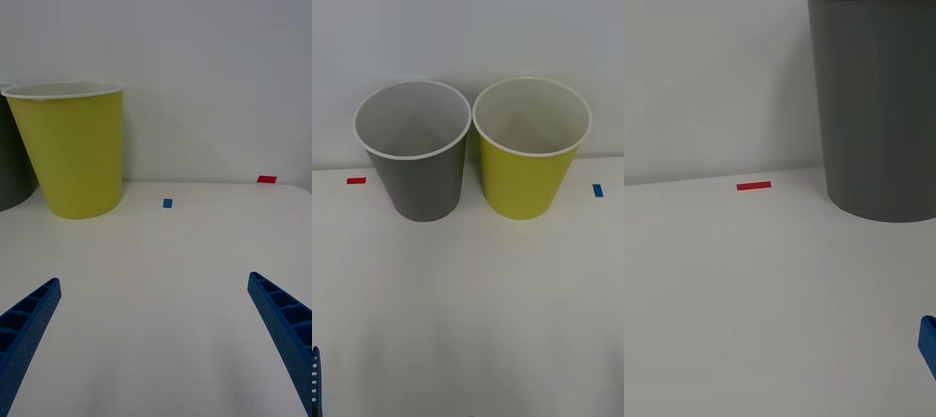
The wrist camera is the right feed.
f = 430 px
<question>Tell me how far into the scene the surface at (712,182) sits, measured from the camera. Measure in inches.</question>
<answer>Close to 23.5 inches.</answer>
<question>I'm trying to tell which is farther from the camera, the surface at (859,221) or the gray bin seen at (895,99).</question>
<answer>The surface at (859,221) is the more distant one.</answer>
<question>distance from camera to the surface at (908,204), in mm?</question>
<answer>It's 460 millimeters away.</answer>
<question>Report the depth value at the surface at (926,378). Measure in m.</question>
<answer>Looks like 0.296 meters.</answer>
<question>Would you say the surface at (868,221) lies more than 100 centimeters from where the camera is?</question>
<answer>no</answer>
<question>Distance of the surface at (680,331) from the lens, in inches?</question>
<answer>Its depth is about 13.8 inches.</answer>
